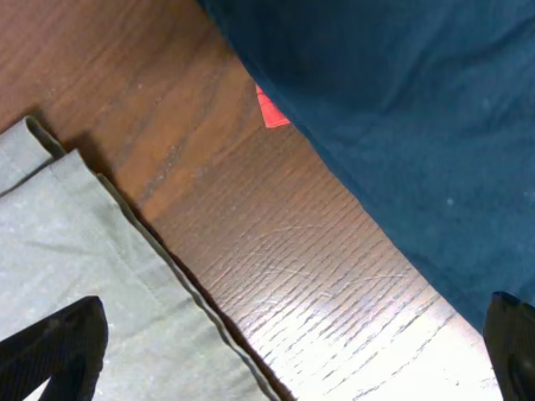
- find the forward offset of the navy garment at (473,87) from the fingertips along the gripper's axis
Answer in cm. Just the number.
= 13.4
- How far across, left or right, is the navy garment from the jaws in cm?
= 9.5 right
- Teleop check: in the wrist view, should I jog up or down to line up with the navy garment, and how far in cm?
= 3.5 up
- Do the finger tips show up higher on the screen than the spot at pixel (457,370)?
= yes
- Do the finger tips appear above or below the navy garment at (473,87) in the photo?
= below
